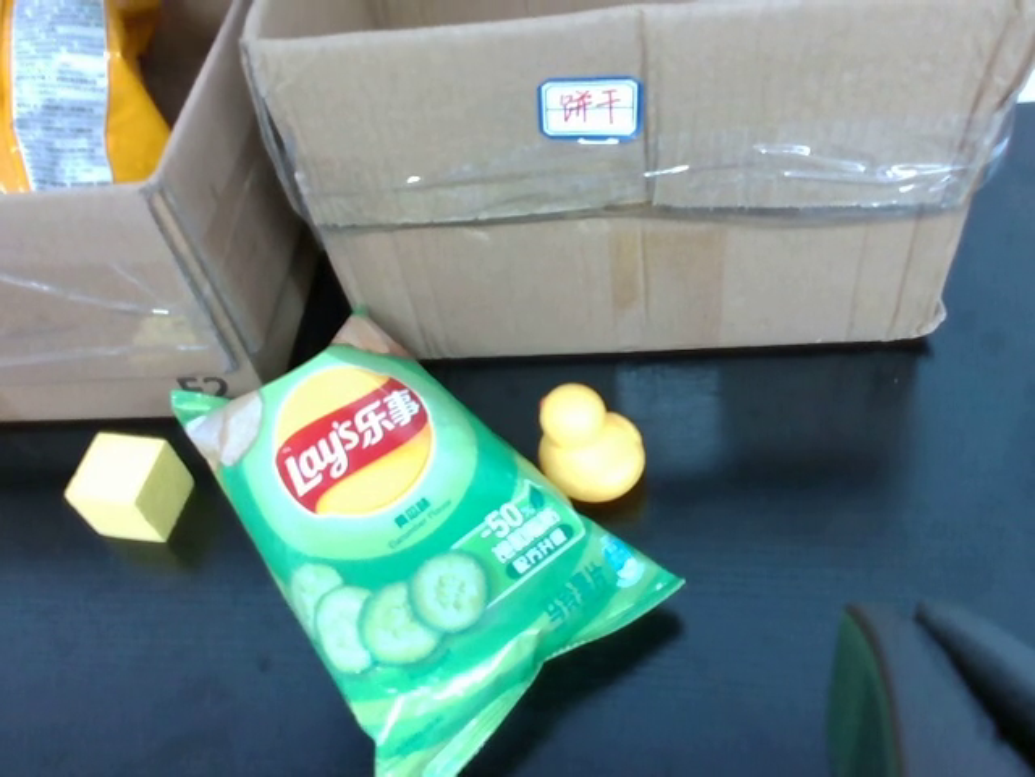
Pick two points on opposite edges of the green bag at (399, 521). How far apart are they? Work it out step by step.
Real size ≈ 15.6 cm
Edges: (281, 379), (531, 680)
Size in the image = sqrt((531 - 281)^2 + (680 - 379)^2) = 391 px
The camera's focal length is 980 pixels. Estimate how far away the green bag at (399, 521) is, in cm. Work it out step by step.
Distance = focal length * real size / size in the image = 980 * 15.6 / 391 = 39.1 cm
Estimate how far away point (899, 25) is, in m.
0.34
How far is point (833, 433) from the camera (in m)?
0.45
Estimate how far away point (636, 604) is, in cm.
38.8
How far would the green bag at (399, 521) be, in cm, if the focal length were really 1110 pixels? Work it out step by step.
Distance = focal length * real size / size in the image = 1110 * 15.6 / 391 = 44.3 cm
